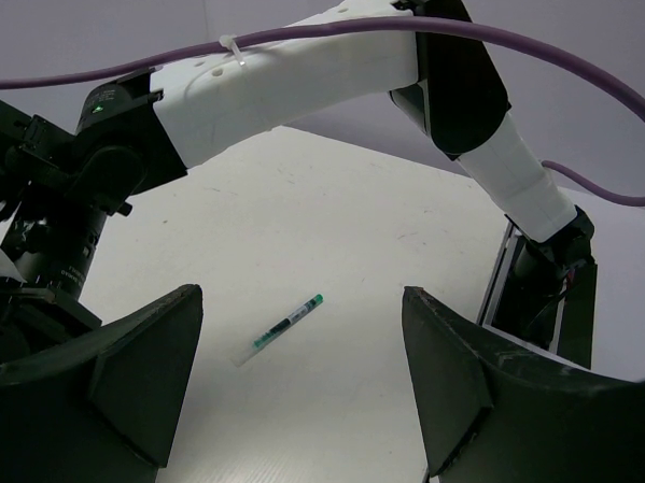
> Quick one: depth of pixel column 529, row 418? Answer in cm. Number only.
5.9
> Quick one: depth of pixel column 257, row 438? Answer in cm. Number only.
41.6
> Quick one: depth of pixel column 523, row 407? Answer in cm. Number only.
6.1
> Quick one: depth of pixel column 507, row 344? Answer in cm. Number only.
9.0
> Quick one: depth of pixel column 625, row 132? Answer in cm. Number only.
68.9
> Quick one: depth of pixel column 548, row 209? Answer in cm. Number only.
45.1
